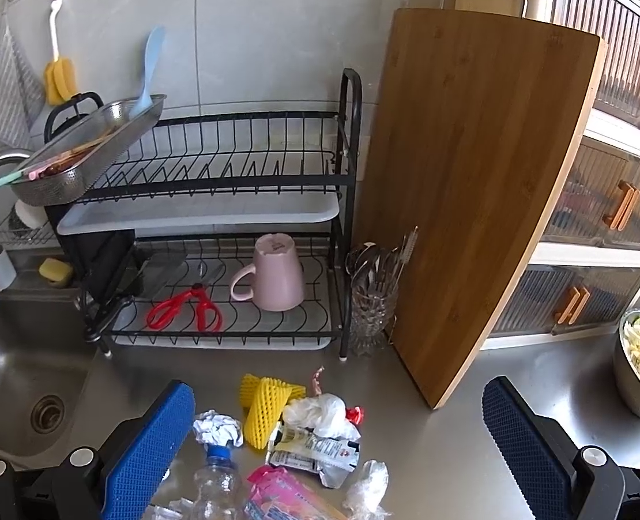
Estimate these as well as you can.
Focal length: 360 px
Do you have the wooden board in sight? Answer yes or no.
Yes
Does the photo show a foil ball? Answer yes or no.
Yes
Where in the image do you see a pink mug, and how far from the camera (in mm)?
<274, 274>, 531 millimeters
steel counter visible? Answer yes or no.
Yes
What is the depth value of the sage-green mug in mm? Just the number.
Not in view
